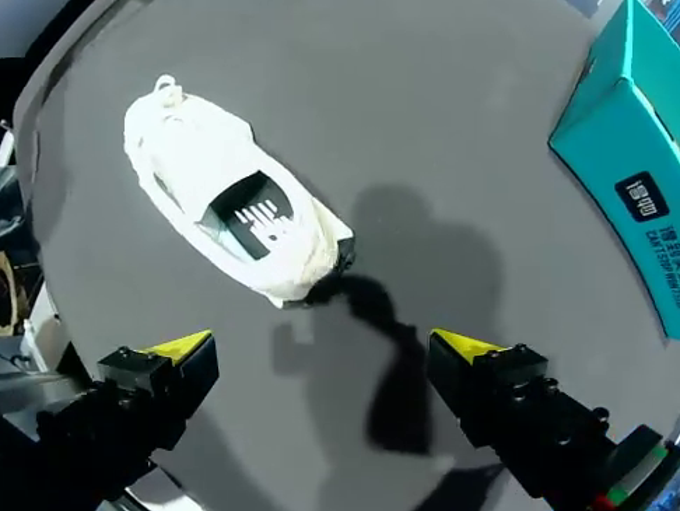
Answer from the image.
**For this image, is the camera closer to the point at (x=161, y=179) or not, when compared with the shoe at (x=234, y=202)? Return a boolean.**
True

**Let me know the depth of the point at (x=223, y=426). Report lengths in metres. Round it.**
0.26 metres

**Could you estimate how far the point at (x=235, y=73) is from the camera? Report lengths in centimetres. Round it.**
29 centimetres

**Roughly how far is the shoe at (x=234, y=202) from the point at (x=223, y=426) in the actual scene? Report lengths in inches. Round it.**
9 inches

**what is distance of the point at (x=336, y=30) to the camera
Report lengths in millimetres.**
281 millimetres

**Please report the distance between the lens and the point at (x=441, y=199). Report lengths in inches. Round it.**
10 inches

